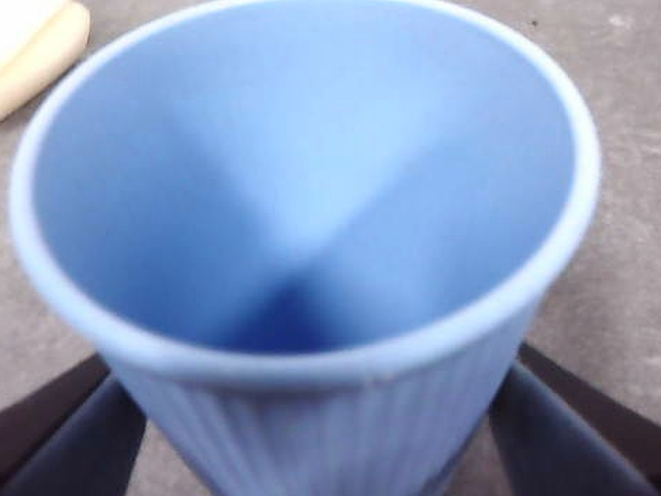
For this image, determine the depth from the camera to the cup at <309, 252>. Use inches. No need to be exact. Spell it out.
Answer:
six inches
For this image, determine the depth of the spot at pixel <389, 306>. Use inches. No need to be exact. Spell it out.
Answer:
six inches
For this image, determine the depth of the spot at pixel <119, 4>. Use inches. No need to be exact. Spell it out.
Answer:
thirteen inches
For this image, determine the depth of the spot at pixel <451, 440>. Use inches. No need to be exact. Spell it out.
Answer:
four inches
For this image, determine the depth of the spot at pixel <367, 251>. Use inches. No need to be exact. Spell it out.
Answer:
five inches
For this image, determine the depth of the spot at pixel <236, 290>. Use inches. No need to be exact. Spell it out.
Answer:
six inches
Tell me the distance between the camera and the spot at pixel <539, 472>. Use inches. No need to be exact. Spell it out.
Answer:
four inches
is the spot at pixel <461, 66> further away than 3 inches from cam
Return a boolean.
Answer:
true
